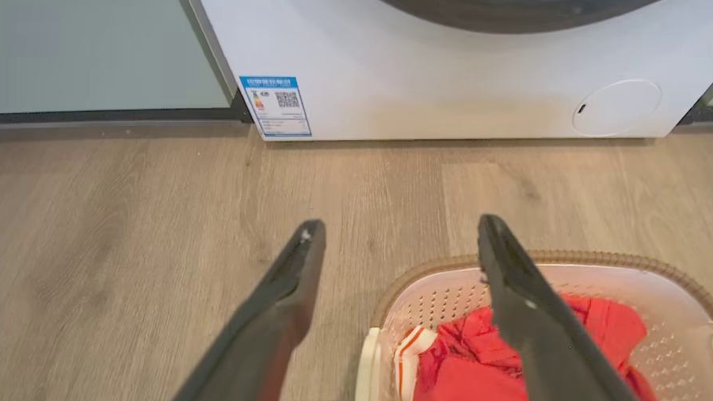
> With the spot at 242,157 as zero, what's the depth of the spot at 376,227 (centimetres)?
-8.8
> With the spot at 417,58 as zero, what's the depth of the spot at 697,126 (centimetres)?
13.4
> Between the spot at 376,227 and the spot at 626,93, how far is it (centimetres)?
37.0
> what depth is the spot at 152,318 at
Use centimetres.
50.0
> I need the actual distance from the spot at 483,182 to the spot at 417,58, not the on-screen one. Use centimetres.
21.0
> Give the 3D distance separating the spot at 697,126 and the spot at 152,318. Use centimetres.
84.9
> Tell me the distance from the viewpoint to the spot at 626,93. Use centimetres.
44.8
